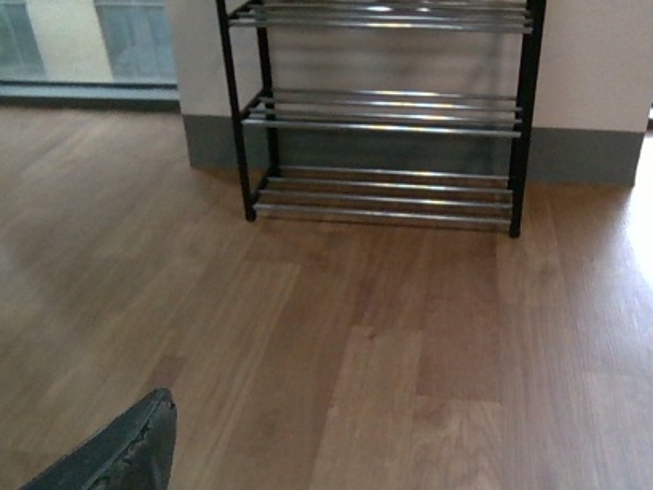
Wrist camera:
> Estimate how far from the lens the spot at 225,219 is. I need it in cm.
122.4 cm from the camera.
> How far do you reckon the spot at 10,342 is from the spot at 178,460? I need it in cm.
I'd say 36.1 cm.
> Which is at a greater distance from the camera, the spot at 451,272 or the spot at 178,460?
the spot at 451,272
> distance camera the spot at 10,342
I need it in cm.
That's 93.8 cm.
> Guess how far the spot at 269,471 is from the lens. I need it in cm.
That's 71.0 cm.
